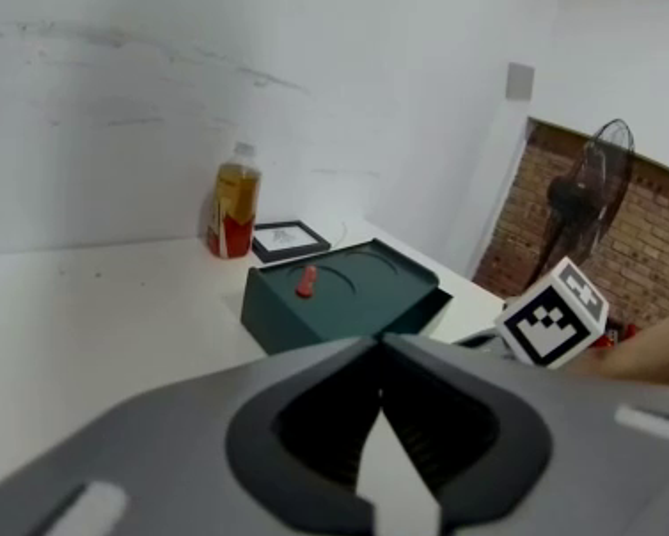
How far away from the viewer does the point at [533, 132] sit? [inches] No need to be exact. Format: JSON
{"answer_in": 48}

How far away from the viewer does the point at [435, 96] sit? [inches] No need to be exact. Format: JSON
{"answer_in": 27}

How far away from the viewer does the point at [398, 187] sit? [inches] No need to be exact. Format: JSON
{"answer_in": 32}

